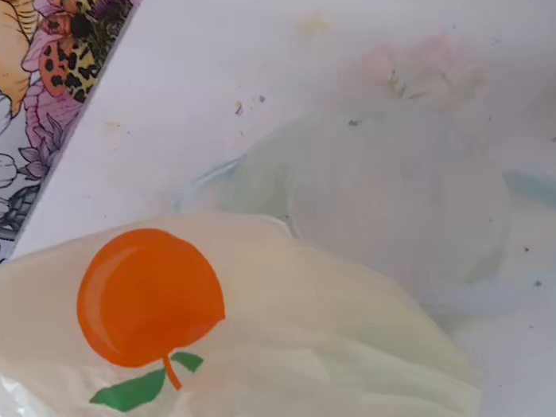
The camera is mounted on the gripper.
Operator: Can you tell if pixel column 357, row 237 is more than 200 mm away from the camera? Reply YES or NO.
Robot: YES.
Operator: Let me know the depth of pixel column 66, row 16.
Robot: About 57.5 cm from the camera.
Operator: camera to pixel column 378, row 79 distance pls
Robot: The depth is 43.5 cm.
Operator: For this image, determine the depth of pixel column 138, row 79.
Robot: It's 53.4 cm away.
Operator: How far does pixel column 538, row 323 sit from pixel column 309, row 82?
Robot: I get 22.3 cm.
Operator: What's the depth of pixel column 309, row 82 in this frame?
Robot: It's roughly 45.6 cm from the lens.
